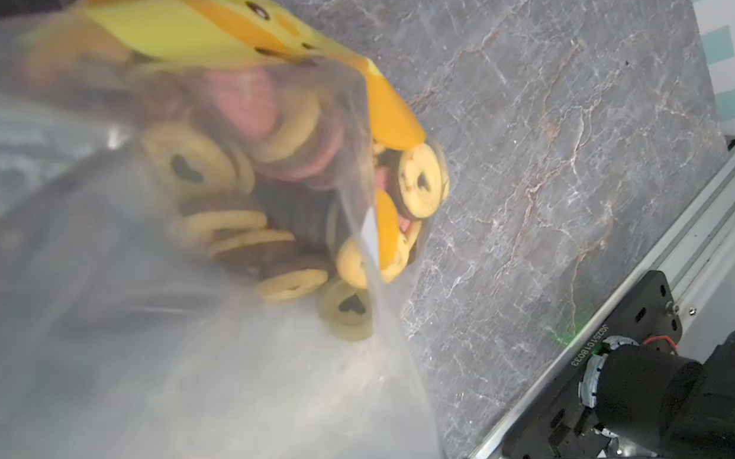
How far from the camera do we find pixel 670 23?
311 millimetres

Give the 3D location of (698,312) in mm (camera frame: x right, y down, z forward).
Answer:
(310, 72, 313)

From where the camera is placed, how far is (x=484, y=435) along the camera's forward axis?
235 millimetres

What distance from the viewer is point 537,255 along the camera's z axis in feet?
0.833

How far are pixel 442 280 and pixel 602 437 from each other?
0.175 m

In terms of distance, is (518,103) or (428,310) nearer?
(428,310)

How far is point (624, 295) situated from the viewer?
0.283 m

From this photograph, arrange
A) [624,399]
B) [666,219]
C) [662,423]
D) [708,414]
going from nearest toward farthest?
1. [708,414]
2. [662,423]
3. [624,399]
4. [666,219]

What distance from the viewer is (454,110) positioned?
0.769 feet

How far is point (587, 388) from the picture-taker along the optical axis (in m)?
0.246

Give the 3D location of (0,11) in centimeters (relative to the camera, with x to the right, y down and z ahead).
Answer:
(-11.9, -6.7, 17.0)

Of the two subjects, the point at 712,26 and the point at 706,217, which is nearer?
the point at 706,217

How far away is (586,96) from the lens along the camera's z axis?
27.4 centimetres

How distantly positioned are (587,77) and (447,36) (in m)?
0.121

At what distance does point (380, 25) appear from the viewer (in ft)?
0.723

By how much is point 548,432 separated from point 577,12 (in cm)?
27.9

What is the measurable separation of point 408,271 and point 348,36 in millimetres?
116

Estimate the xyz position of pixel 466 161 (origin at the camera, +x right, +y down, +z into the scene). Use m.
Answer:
(0.061, -0.038, 0.236)

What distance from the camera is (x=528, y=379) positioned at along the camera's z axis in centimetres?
24.9

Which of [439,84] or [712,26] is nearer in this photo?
[439,84]

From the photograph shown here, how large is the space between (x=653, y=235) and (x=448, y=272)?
20.9cm

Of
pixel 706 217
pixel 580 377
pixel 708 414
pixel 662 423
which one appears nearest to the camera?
pixel 708 414

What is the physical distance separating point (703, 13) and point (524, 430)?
42.2cm
